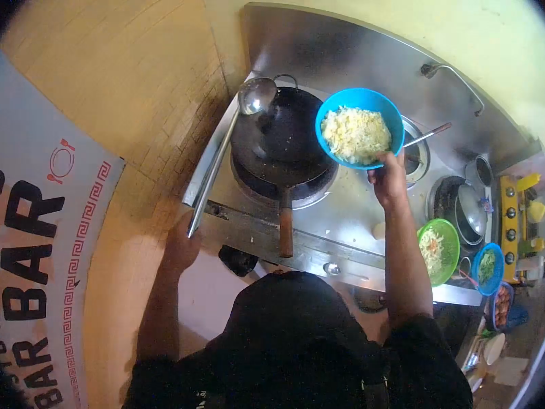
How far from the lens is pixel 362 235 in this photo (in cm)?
67.0

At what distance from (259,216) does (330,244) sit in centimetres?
25.3

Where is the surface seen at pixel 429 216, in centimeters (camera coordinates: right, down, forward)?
(60.5, 5.0, 64.3)

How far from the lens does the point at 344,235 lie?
671mm

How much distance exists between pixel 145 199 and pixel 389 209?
882mm

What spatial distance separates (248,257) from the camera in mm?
1108

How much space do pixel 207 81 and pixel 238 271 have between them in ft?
3.351

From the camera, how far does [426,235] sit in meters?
0.613

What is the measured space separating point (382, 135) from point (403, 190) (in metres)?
0.127

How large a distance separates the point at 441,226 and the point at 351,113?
1.778 ft

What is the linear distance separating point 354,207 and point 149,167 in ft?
2.648

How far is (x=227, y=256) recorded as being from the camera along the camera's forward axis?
3.676 ft

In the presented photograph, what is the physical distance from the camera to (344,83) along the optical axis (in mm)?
775

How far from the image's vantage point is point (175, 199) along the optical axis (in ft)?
3.319

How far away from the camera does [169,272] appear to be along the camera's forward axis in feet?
1.248

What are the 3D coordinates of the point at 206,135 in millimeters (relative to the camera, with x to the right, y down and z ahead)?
(-372, -384, 1091)

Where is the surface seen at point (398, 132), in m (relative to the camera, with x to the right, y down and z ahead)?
(0.246, -0.140, 0.340)

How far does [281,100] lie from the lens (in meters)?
0.671
